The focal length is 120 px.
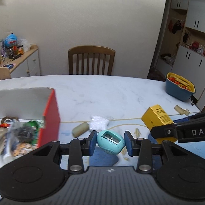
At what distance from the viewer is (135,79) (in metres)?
0.602

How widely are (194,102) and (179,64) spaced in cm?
88.4

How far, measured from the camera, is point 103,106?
405 mm

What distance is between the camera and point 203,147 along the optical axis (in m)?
0.278

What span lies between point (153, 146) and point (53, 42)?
120.9 centimetres

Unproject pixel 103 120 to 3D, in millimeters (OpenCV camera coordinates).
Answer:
(1, 50, 332)

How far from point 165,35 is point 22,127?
3347mm

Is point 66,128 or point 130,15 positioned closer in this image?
point 66,128

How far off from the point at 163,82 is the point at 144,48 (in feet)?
2.482

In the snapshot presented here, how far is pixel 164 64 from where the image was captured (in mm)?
2542

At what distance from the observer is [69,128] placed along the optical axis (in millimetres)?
316

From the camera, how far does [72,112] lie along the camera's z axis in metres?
0.365

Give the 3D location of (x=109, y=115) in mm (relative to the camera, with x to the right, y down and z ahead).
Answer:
(22, 42, 371)

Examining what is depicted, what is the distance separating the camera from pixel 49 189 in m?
0.041

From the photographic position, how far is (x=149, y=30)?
1044 mm

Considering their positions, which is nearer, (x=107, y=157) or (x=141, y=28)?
(x=107, y=157)

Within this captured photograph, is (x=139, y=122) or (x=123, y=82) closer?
(x=139, y=122)
